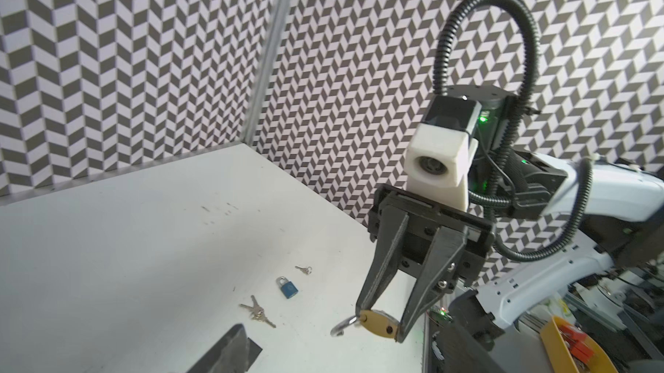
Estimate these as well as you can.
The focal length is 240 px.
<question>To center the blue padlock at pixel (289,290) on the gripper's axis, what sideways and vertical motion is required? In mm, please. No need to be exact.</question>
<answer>97 mm to the left and 268 mm down</answer>
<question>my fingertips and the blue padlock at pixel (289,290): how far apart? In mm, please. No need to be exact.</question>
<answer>400 mm</answer>
